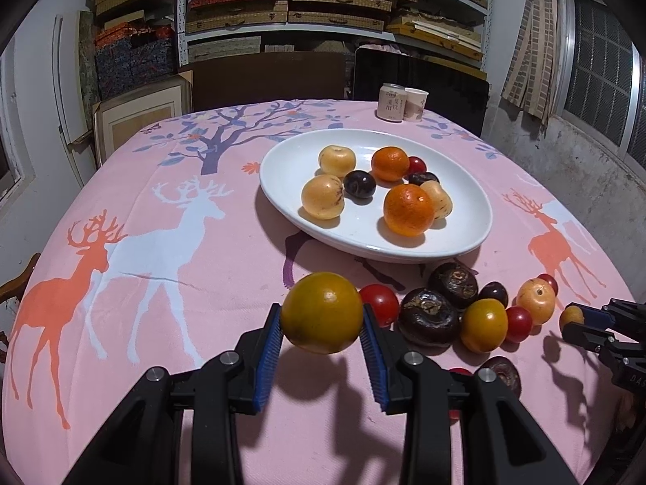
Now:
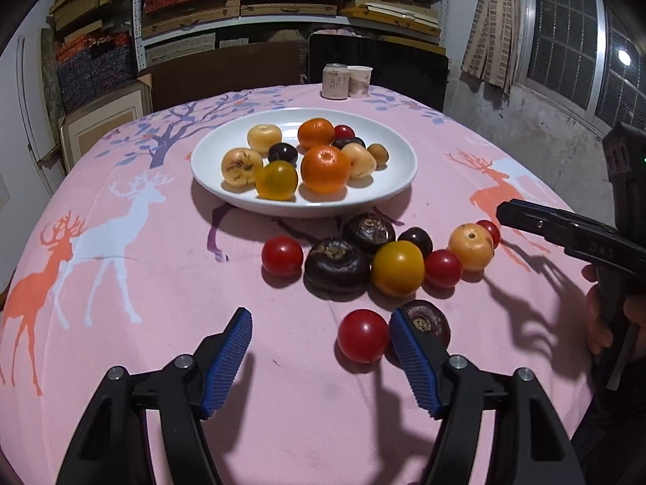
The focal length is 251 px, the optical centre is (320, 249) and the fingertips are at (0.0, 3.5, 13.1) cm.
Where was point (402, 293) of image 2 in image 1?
[487, 350]
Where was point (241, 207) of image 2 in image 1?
[321, 240]
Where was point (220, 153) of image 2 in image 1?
[290, 171]
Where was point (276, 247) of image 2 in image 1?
[373, 298]
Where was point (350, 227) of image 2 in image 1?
[439, 279]
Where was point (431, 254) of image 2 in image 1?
[508, 310]
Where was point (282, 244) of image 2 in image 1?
[379, 294]
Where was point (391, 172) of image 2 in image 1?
[466, 217]
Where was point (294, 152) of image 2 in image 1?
[373, 183]
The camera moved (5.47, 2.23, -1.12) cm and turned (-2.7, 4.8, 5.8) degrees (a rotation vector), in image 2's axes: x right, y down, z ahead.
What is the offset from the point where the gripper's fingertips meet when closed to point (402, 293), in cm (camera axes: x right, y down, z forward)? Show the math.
Match in image 1: (487, 350)
Lens distortion: too large to triangulate
Depth ≈ 15.7 cm
Right of the camera ≈ 5.4 cm
Down from the camera ≈ 2.9 cm
Offset = (right, down, depth) - fingertips = (5.4, 2.9, 15.7) - (0.0, 3.5, 13.1) = (5.4, -0.6, 2.6) cm
Is that point where the fingertips would close? no
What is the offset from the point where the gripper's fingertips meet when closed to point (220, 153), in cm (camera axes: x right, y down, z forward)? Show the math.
Match in image 1: (290, 171)
Lens distortion: too large to triangulate
Depth ≈ 27.9 cm
Right of the camera ≈ -12.5 cm
Down from the camera ≈ -12.0 cm
Offset = (right, down, depth) - fingertips = (-12.5, -12.0, 27.9) - (0.0, 3.5, 13.1) = (-12.5, -15.5, 14.8) cm
Is that point where the fingertips would close? no
